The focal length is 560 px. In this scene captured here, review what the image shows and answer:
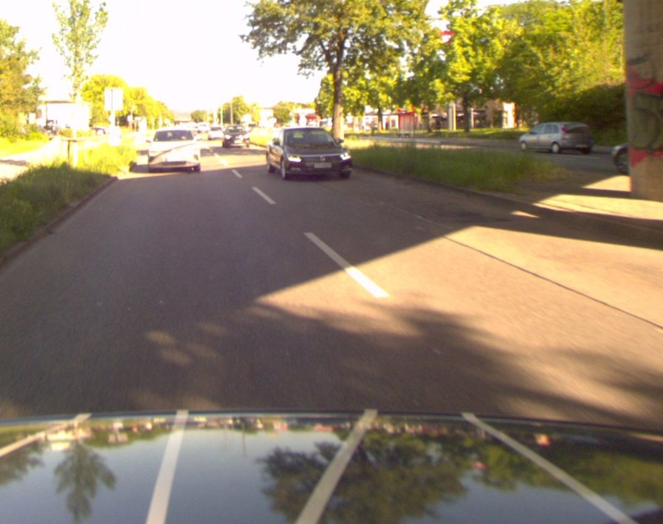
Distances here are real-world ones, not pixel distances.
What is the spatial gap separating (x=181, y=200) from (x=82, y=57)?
22.4 feet

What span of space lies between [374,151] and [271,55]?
8568mm

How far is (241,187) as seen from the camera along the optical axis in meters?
14.4

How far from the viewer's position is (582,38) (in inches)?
1448

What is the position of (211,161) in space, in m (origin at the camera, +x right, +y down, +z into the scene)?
(-5.42, -4.38, 24.54)

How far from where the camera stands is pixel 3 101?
31.3 m

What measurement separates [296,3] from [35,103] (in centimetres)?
2884

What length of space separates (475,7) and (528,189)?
47173 mm

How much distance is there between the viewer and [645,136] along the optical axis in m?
10.0

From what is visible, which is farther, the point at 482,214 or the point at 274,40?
the point at 274,40

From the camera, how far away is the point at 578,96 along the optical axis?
124ft

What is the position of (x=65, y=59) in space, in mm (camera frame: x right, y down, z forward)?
(-7852, -5815, 14558)

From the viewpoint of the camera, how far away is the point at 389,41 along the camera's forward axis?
21.9 meters

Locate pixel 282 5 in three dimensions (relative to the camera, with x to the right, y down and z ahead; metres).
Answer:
(-1.98, -10.93, 22.82)

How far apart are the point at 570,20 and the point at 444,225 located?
120ft

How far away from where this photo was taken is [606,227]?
875cm

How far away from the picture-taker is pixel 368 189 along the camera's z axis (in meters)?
13.8

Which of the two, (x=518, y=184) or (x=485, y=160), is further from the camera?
(x=485, y=160)

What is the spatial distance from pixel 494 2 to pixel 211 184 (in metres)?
52.7

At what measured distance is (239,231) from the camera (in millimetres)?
8773

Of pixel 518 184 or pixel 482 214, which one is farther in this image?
pixel 518 184

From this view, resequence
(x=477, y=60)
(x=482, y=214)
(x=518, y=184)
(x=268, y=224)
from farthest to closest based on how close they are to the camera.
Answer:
(x=477, y=60), (x=518, y=184), (x=482, y=214), (x=268, y=224)

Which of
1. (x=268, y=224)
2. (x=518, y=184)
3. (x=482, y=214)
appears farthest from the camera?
(x=518, y=184)
